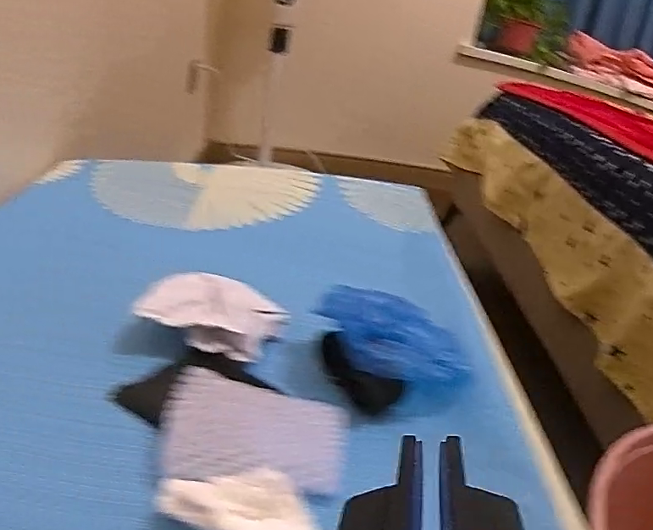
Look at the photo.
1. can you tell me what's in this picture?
a gripper's two black fingers point at a blue patterned tabletop with some crumpled cloth-like pieces, black scraps and a blue plastic bag on it, with a covered bed or couch and a windowsill plant in the background.
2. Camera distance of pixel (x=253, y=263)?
Depth: 17.1 in.
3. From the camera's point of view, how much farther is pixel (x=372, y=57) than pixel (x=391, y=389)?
It's 48.8 in deeper.
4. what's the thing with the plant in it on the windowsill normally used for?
it's a pot, used for growing a plant in.
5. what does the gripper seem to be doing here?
it looks like it's about to pick up or tidy the crumpled items lying in front of it, though it isn't holding anything yet.
